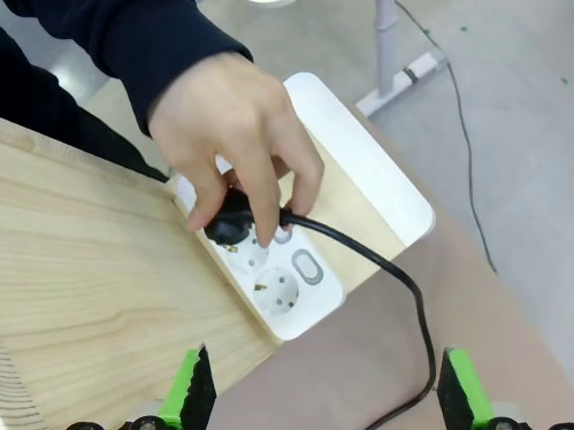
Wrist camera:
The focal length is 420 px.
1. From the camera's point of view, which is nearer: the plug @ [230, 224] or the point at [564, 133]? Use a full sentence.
Between the point at [564, 133] and the plug @ [230, 224], the nearer to the camera turns out to be the plug @ [230, 224].
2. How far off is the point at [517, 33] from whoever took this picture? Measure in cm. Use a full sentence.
The camera sees the point at [517, 33] at a depth of 127.6 cm.
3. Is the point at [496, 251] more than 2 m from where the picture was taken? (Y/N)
N
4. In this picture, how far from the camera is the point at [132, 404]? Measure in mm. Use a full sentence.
The camera is separated from the point at [132, 404] by 159 mm.
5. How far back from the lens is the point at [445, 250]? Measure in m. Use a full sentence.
The distance from the camera to the point at [445, 250] is 0.399 m.
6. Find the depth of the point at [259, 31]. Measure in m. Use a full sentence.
The point at [259, 31] appears at a camera distance of 1.512 m.
